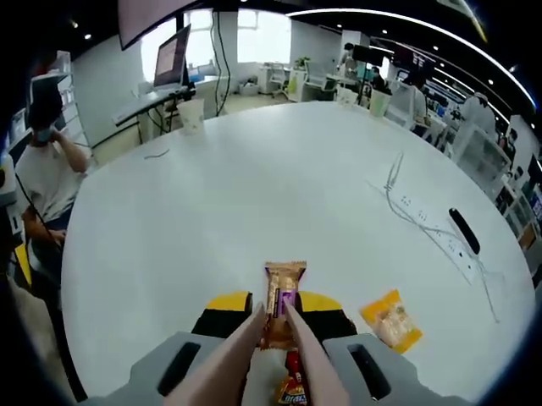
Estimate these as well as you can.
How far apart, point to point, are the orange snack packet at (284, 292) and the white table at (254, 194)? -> 14 cm
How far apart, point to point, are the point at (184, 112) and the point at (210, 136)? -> 10 cm
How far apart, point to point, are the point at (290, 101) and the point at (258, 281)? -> 380 cm
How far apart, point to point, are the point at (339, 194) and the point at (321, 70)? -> 347 cm
